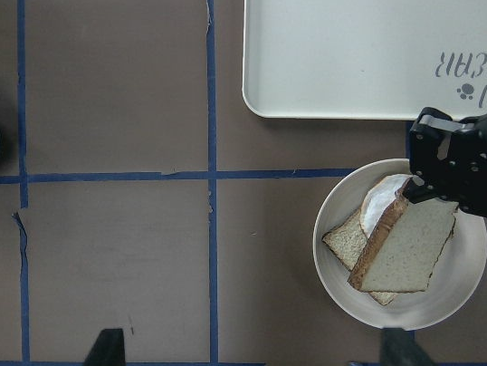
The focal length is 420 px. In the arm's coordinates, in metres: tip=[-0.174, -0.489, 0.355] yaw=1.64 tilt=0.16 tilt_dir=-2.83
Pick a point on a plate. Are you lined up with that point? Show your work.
Plate: pixel (460, 267)
Spot straight below the gripper: (240, 245)
Offset right in the picture ≈ 0.259 m
Offset up in the picture ≈ -0.029 m
Picture right, in the arm's axes = (cos(yaw), sin(yaw)) = (cos(1.64), sin(1.64)) = (-0.069, 0.998)
Picture up, in the arm's axes = (-sin(yaw), cos(yaw)) = (-0.998, -0.069)
Move = offset right × picture right + offset up × picture up = 0.259 × (-0.069, 0.998) + (-0.029) × (-0.998, -0.069) = (0.011, 0.260) m
Goal = tip + move = (-0.174, -0.489) + (0.011, 0.260) = (-0.163, -0.229) m
Distance to move = √(0.011² + 0.260²) = 0.260 m
Lined up (within 0.02 m)? 0.260 ≥ 0.02, so no
